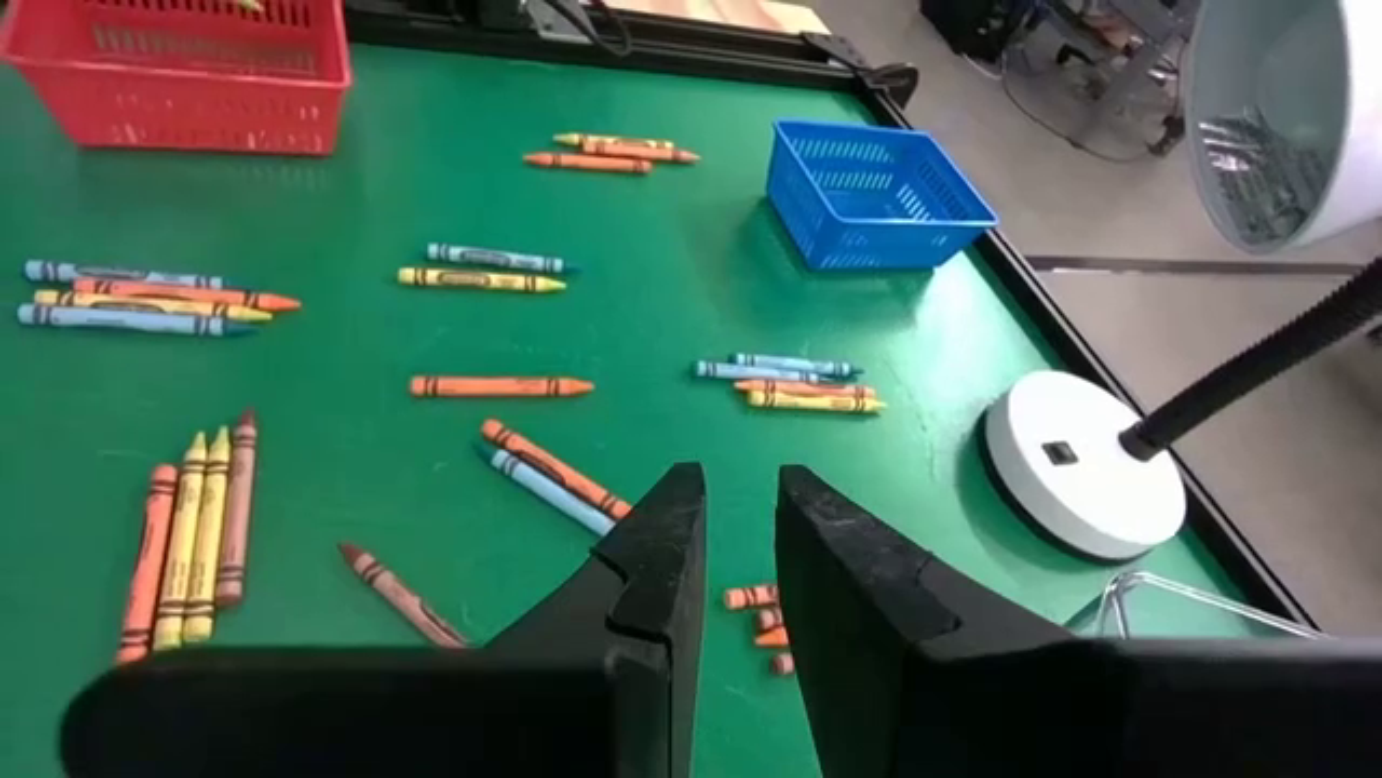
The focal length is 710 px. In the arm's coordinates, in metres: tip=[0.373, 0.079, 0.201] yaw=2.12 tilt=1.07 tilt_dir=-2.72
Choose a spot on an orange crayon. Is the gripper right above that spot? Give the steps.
Orange crayon: at (137, 634)
Spot straight below the gripper: (578, 774)
Gap right in the picture ≈ -0.162 m
Gap up in the picture ≈ 0.032 m
Picture right, in the arm's axes = (cos(yaw), sin(yaw)) = (cos(2.12), sin(2.12)) = (-0.522, 0.853)
Picture up, in the arm's axes = (-sin(yaw), cos(yaw)) = (-0.853, -0.522)
Move = gap right · picture right + gap up · picture up = -0.162 · (-0.522, 0.853) + 0.032 · (-0.853, -0.522) = (0.057, -0.155) m
Goal = tip + move = (0.373, 0.079) + (0.057, -0.155) = (0.430, -0.076) m
Length of the move = √(0.057² + (-0.155)²) = 0.165 m
Lined up (within 0.02 m)? 0.165 ≥ 0.02, so no
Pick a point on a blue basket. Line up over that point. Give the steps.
Blue basket: at (851, 230)
Spot straight below the gripper: (578, 774)
Gap right in the picture ≈ 0.143 m
Gap up in the picture ≈ 0.323 m
Picture right, in the arm's axes = (cos(yaw), sin(yaw)) = (cos(2.12), sin(2.12)) = (-0.522, 0.853)
Picture up, in the arm's axes = (-sin(yaw), cos(yaw)) = (-0.853, -0.522)
Move = gap right · picture right + gap up · picture up = 0.143 · (-0.522, 0.853) + 0.323 · (-0.853, -0.522) = (-0.350, -0.047) m
Goal = tip + move = (0.373, 0.079) + (-0.350, -0.047) = (0.023, 0.032) m
Length of the move = √((-0.350)² + (-0.047)²) = 0.353 m
Lined up already (within 0.02 m)? 0.353 ≥ 0.02, so no
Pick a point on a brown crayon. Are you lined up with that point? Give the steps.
Brown crayon: at (372, 571)
Spot straight below the gripper: (578, 774)
Gap right in the picture ≈ -0.093 m
Gap up in the picture ≈ 0.067 m
Picture right, in the arm's axes = (cos(yaw), sin(yaw)) = (cos(2.12), sin(2.12)) = (-0.522, 0.853)
Picture up, in the arm's axes = (-sin(yaw), cos(yaw)) = (-0.853, -0.522)
Move = gap right · picture right + gap up · picture up = -0.093 · (-0.522, 0.853) + 0.067 · (-0.853, -0.522) = (-0.009, -0.114) m
Goal = tip + move = (0.373, 0.079) + (-0.009, -0.114) = (0.364, -0.035) m
Length of the move = √((-0.009)² + (-0.114)²) = 0.114 m
Lined up (within 0.02 m)? 0.114 ≥ 0.02, so no
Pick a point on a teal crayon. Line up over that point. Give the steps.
Teal crayon: at (35, 314)
Spot straight below the gripper: (578, 774)
Gap right in the picture ≈ -0.260 m
Gap up in the picture ≈ 0.163 m
Picture right, in the arm's axes = (cos(yaw), sin(yaw)) = (cos(2.12), sin(2.12)) = (-0.522, 0.853)
Picture up, in the arm's axes = (-sin(yaw), cos(yaw)) = (-0.853, -0.522)
Move = gap right · picture right + gap up · picture up = -0.260 · (-0.522, 0.853) + 0.163 · (-0.853, -0.522) = (-0.003, -0.307) m
Goal = tip + move = (0.373, 0.079) + (-0.003, -0.307) = (0.370, -0.228) m
Length of the move = √((-0.003)² + (-0.307)²) = 0.307 m
Lined up already (within 0.02 m)? 0.307 ≥ 0.02, so no
